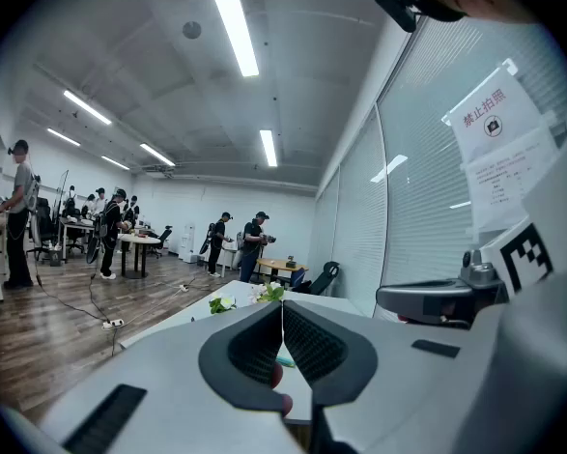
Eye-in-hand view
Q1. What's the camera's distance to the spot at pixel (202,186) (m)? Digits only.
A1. 4.51

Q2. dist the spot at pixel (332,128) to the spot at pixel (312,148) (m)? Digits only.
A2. 0.83

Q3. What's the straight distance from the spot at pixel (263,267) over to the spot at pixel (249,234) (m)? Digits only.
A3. 1.77

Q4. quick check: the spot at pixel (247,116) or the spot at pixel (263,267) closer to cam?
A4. spot at pixel (247,116)

